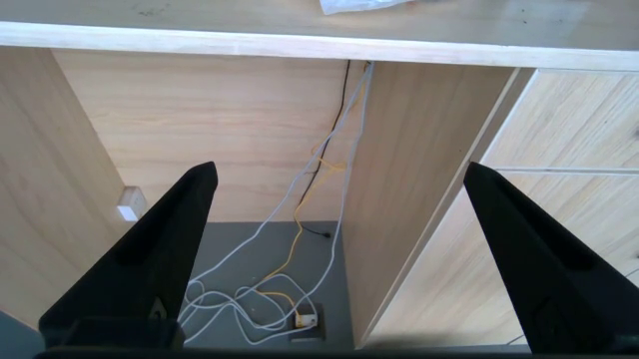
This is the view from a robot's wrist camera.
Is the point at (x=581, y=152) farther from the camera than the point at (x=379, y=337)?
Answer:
nope
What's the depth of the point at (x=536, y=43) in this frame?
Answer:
9.9 inches
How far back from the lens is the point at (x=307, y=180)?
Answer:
42.1 inches
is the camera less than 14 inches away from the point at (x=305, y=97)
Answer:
nope
